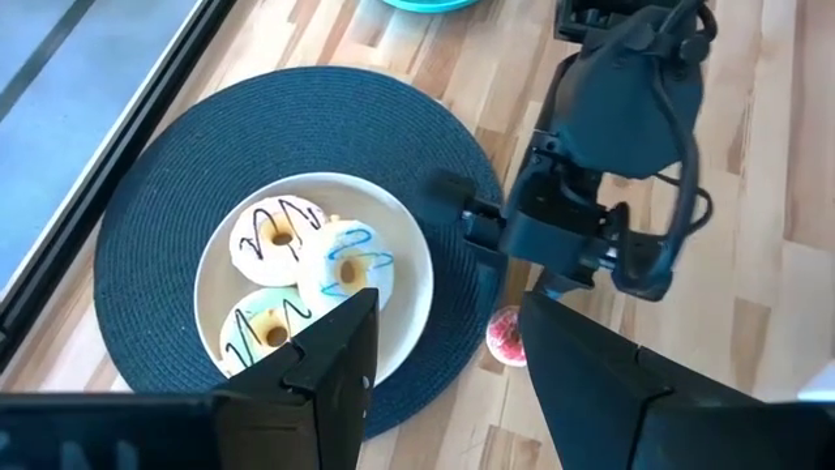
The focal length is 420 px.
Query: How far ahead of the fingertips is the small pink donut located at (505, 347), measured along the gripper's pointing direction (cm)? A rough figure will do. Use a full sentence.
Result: Only counting the approach direction, the small pink donut located at (505, 347) is forward of the fingertip plane by 21 centimetres.
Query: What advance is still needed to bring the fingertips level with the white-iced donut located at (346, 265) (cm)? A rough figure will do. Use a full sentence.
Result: The forward distance from the fingertips along the approach axis to the white-iced donut located at (346, 265) is 22 centimetres.
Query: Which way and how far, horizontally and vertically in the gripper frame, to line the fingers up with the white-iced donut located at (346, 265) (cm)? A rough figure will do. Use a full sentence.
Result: In the gripper's frame, pointing the fingers straight at the white-iced donut located at (346, 265) calls for a shift of 7 centimetres left and 8 centimetres down.
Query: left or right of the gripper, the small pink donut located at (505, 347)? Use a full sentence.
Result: Relative to the gripper, the small pink donut located at (505, 347) is on the right.
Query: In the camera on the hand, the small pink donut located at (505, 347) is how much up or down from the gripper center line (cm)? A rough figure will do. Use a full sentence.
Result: The TCP, moving up or down in the tool frame to center on the small pink donut located at (505, 347), needs to go 15 centimetres down.
